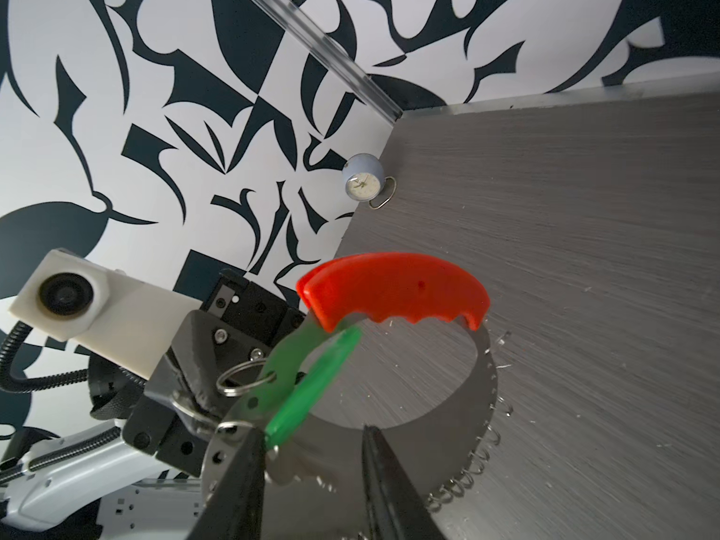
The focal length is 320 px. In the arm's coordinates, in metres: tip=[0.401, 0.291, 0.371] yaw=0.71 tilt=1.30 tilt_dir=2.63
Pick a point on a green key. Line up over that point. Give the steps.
Green key: pixel (312, 381)
Where the gripper would land: (635, 490)
Gap right in the image ≈ -0.005 m
Gap up in the image ≈ 0.019 m
Image right, in the arm's axes = (cos(yaw), sin(yaw)) = (cos(0.71), sin(0.71)) = (0.758, 0.652)
Image up, in the arm's axes = (-sin(yaw), cos(yaw)) = (-0.652, 0.758)
Move = gap right × image right + gap up × image up = -0.005 × (0.758, 0.652) + 0.019 × (-0.652, 0.758) = (-0.016, 0.011) m
Target = tip + move = (0.401, 0.291) + (-0.016, 0.011) = (0.385, 0.302) m
Length of the move = √((-0.016)² + 0.011²) = 0.019 m
Lined up before moving (within 0.02 m)? 0.019 < 0.02, so yes
